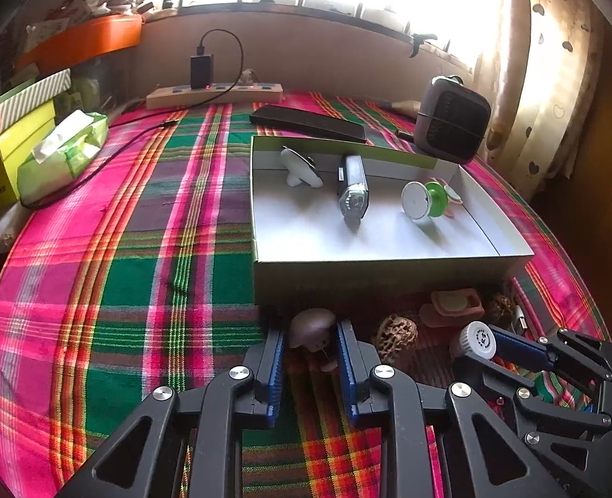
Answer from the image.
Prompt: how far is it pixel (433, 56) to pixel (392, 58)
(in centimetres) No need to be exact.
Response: ~13 centimetres

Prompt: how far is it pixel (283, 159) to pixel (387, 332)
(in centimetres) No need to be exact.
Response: ~15 centimetres

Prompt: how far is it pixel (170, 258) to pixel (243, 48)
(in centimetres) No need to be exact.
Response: ~54 centimetres

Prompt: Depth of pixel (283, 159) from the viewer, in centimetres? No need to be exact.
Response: ~20 centimetres

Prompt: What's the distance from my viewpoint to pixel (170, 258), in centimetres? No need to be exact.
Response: ~15 centimetres

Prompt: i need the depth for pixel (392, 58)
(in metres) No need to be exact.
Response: ~0.48 metres

